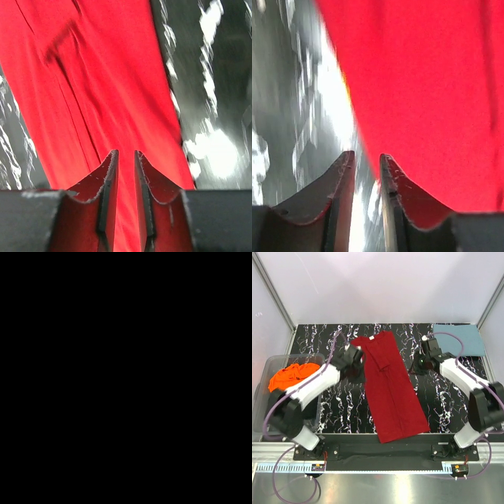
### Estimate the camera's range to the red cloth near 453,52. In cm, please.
24.0

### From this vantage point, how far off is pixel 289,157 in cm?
24.3

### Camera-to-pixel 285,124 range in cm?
23.1

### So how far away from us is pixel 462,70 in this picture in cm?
25.0

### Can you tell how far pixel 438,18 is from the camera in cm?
22.5

